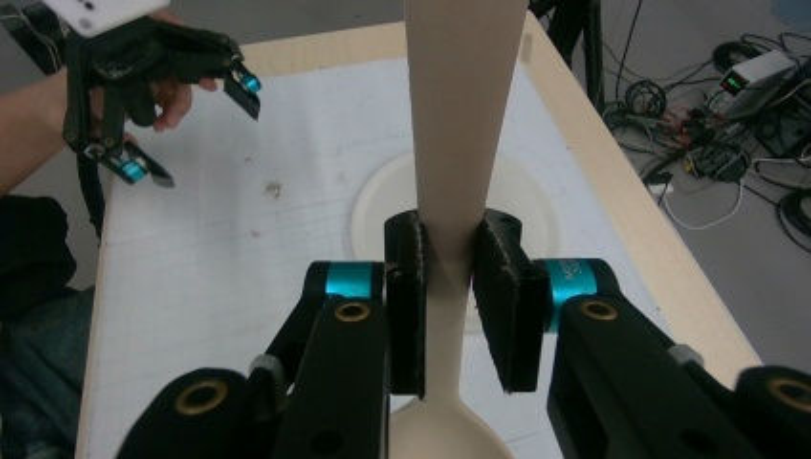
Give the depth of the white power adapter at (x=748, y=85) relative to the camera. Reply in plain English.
About 1.253 meters from the camera.
